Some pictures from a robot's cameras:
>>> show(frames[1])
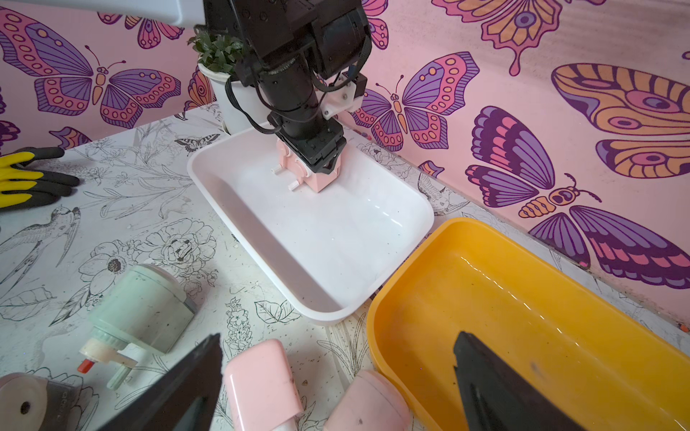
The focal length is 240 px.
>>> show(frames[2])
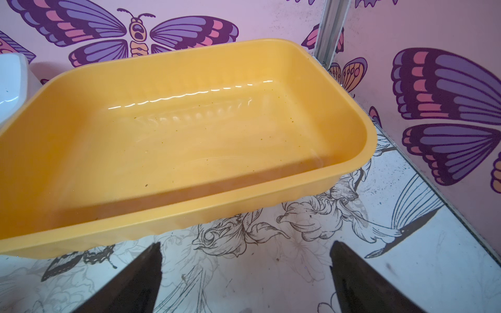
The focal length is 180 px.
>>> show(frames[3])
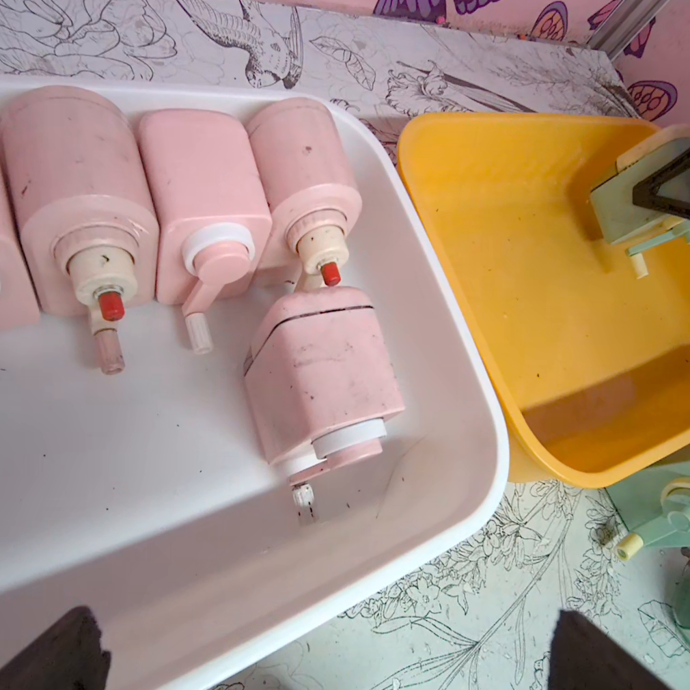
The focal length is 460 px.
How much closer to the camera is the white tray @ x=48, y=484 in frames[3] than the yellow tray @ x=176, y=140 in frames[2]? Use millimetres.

34

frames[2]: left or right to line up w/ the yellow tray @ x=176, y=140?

left

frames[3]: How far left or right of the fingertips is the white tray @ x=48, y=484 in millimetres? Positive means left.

+131

